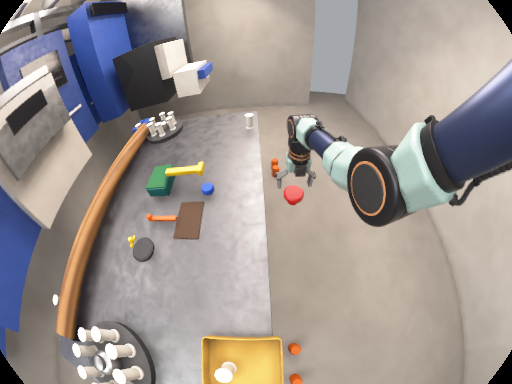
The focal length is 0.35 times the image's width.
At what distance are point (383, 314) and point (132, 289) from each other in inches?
59.26

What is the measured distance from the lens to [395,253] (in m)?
1.145

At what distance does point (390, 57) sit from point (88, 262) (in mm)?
3426

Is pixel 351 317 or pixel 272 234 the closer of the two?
pixel 351 317

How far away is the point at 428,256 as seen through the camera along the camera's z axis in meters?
1.056

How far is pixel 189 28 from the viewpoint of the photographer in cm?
167.8

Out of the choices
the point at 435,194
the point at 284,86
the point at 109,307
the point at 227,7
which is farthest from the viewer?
the point at 284,86

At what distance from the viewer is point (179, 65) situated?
4.695 feet

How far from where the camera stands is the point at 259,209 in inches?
25.70

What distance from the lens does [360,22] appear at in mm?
1708

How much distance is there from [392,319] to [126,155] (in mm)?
2041

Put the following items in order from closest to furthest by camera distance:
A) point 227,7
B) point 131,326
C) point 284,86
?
point 131,326 → point 227,7 → point 284,86

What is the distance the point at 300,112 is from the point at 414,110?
5.590 feet

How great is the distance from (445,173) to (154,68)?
6.141 ft

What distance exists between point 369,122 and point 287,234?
2416 millimetres

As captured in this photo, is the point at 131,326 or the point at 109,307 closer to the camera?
the point at 131,326

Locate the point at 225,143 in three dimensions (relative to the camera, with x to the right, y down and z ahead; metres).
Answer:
(-0.160, -0.255, 0.921)

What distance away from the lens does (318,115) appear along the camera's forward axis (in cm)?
254.7

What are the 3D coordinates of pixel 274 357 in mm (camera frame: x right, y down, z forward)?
(49, 441, 339)

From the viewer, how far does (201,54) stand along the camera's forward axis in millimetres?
2029

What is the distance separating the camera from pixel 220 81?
240.6cm

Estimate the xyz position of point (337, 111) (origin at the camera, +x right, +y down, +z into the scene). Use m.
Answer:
(1.388, -1.370, 2.665)

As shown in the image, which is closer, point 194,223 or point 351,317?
point 194,223
